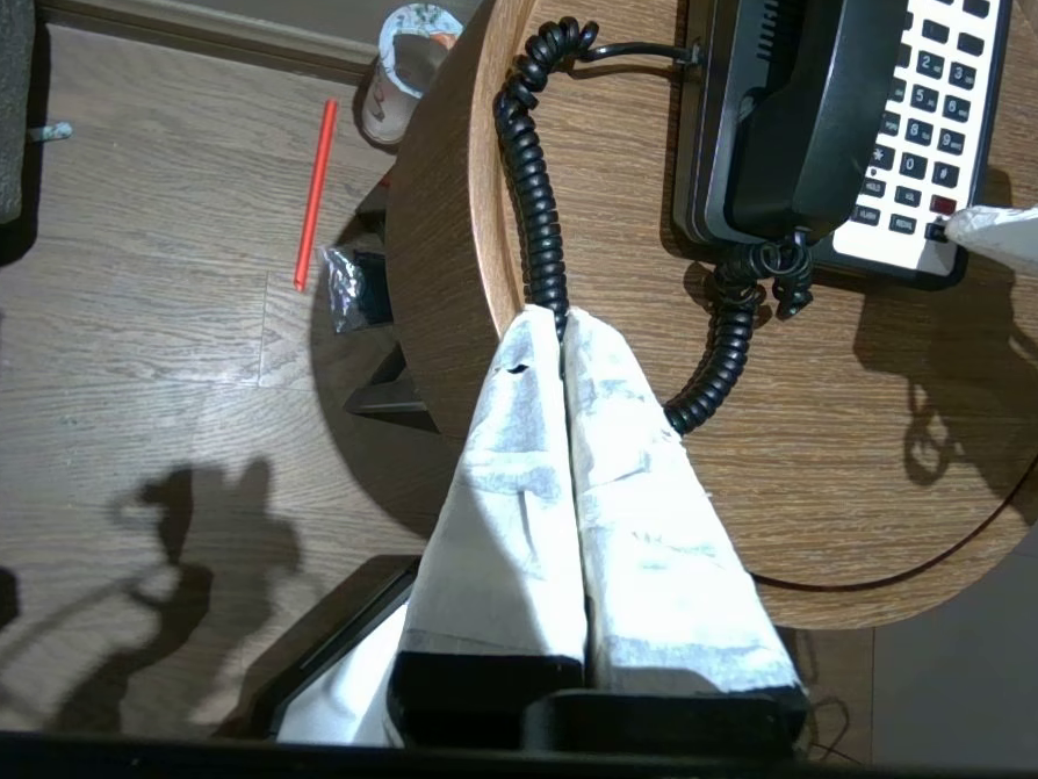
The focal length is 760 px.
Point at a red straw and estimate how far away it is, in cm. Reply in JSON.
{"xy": [315, 193], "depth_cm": 90.8}
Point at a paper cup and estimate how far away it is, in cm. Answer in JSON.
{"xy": [404, 66], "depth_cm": 77.0}
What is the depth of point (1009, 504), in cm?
42.1
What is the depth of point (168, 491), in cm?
83.2
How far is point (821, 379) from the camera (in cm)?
38.2
